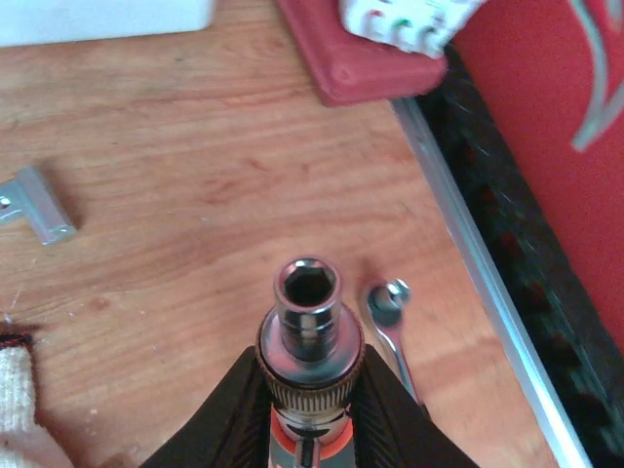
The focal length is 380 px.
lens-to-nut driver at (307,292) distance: 8 centimetres
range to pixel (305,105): 32 centimetres
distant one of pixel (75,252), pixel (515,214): Pixel (515,214)
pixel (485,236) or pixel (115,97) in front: Pixel (115,97)
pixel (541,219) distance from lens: 32 centimetres
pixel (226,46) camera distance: 32 centimetres
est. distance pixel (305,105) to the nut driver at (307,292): 27 centimetres
